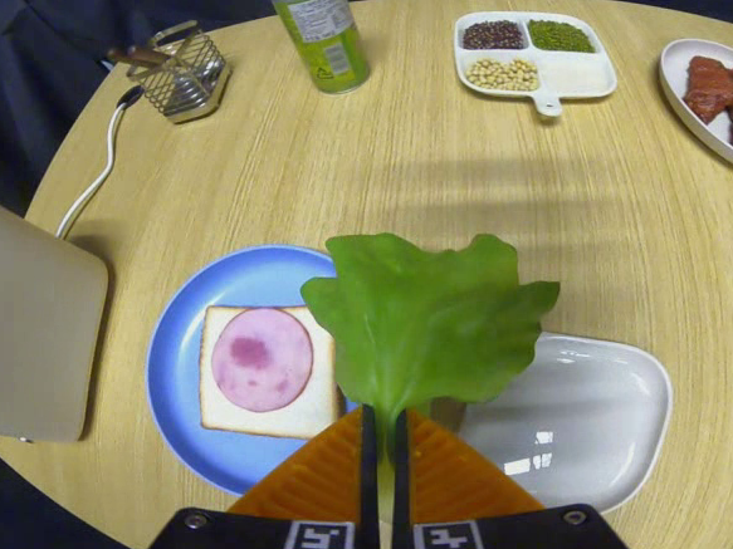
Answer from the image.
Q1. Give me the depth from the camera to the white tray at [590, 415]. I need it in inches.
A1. 8.7

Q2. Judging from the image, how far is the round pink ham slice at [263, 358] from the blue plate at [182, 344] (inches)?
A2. 3.5

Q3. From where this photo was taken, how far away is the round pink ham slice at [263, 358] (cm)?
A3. 26.8

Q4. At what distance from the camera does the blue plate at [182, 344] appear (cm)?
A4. 30.9

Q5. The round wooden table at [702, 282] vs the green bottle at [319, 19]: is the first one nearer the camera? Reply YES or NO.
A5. YES

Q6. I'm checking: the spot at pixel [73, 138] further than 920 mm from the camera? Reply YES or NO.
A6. NO

